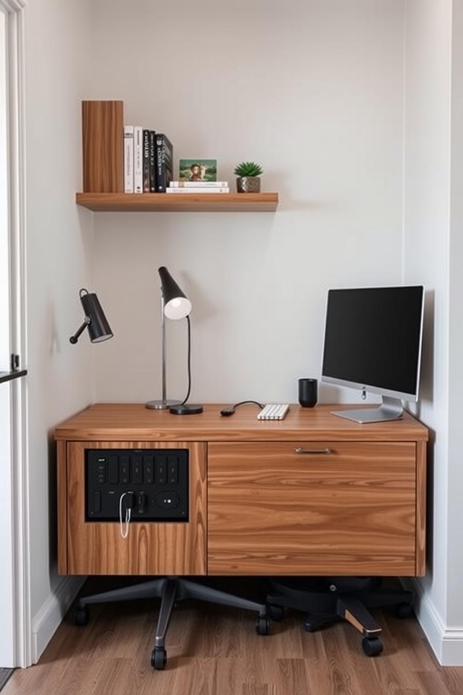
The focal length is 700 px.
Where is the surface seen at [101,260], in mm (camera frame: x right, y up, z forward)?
(-551, 367, 2953)

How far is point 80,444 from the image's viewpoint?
7.90ft

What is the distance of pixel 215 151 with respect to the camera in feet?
9.54

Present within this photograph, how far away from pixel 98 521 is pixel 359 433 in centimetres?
95

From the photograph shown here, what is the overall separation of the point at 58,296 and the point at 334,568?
1351 millimetres

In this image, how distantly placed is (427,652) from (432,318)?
111 cm

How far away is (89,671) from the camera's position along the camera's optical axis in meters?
2.19

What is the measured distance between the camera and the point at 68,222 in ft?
8.54

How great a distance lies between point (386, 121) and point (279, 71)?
1.60 ft

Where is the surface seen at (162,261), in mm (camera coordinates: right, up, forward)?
(-290, 363, 2945)

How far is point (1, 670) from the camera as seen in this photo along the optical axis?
2182 mm

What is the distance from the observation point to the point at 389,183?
289 centimetres

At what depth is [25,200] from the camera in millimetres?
2141

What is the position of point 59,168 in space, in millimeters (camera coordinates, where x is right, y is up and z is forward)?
(-611, 635, 2486)

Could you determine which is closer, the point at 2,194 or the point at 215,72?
the point at 2,194

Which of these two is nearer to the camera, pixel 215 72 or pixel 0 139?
pixel 0 139

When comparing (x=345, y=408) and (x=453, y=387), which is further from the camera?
(x=345, y=408)

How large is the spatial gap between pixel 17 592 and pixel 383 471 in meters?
1.24

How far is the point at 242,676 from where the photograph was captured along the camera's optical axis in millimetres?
2166

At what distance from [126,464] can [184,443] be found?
0.70ft

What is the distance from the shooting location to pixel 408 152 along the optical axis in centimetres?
281
